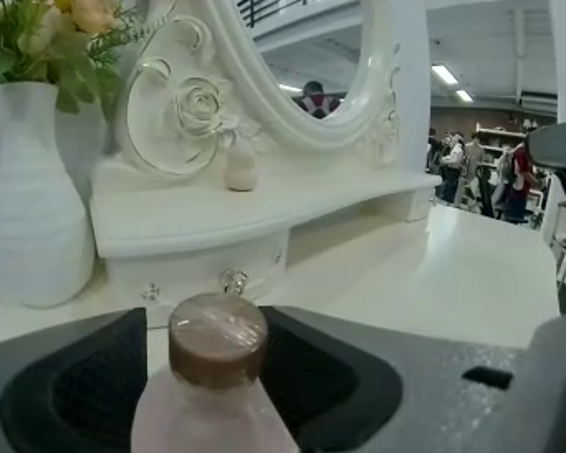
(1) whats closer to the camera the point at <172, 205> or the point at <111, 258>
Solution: the point at <111, 258>
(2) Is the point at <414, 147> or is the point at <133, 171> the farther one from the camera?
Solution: the point at <414, 147>
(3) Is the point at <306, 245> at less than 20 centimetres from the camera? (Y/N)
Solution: N
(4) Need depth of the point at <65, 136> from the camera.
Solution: 18.1 centimetres
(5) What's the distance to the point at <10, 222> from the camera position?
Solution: 11.7 centimetres
